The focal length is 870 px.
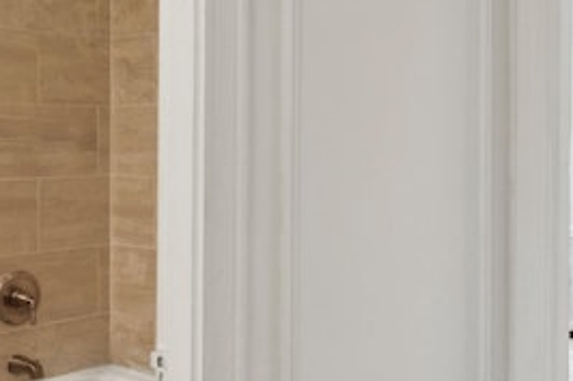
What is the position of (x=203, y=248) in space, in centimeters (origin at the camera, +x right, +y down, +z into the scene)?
(-13, 9, 141)

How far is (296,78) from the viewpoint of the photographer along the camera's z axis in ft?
5.01

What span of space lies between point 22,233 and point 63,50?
66cm

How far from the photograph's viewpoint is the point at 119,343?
3.31 meters

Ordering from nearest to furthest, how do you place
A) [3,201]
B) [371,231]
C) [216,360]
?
[216,360]
[371,231]
[3,201]

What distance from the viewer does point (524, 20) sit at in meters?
1.99

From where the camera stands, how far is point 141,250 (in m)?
3.22

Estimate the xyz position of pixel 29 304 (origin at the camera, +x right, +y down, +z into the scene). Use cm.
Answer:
(-88, 39, 302)

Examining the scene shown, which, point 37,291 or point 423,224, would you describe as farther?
point 37,291

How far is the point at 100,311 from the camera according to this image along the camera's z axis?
10.8 ft

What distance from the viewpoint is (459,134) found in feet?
6.31

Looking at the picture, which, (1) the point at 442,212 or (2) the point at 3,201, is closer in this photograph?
(1) the point at 442,212

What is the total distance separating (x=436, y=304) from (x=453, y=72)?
50 centimetres

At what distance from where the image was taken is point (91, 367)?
3.28 metres

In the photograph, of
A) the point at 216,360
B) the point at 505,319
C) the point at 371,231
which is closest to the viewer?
the point at 216,360

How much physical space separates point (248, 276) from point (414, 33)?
652 mm

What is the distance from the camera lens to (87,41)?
3176 millimetres

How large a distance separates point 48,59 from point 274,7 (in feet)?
5.82

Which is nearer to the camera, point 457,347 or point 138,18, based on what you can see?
point 457,347

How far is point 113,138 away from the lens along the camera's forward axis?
327 cm

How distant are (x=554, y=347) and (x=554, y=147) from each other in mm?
459

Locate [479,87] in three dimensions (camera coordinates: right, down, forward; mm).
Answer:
(436, -235, 1961)

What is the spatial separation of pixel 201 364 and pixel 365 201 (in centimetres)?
47
